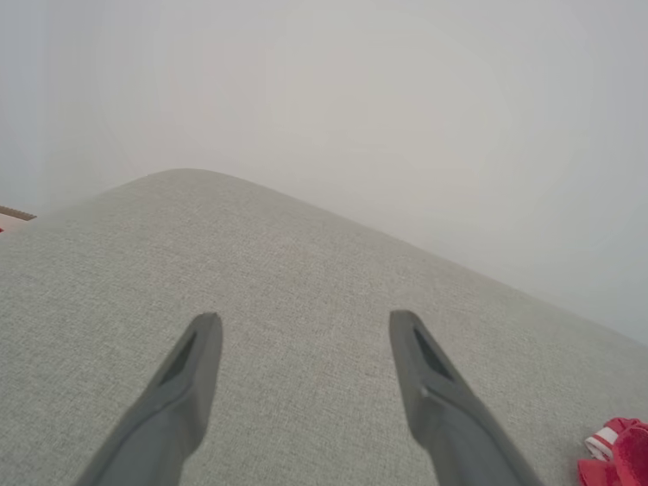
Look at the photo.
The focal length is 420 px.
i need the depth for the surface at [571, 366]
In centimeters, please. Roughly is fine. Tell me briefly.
The depth of the surface at [571, 366] is 37 cm.

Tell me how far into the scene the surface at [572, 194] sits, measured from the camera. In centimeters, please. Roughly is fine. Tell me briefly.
The surface at [572, 194] has a depth from the camera of 68 cm.

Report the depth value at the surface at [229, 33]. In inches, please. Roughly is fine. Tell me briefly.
The camera sees the surface at [229, 33] at a depth of 27 in.

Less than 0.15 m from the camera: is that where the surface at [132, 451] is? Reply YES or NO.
YES.

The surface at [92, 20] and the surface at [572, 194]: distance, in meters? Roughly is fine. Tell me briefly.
Measured point to point, the surface at [92, 20] and the surface at [572, 194] are 0.86 m apart.

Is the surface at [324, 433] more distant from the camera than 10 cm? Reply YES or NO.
YES.

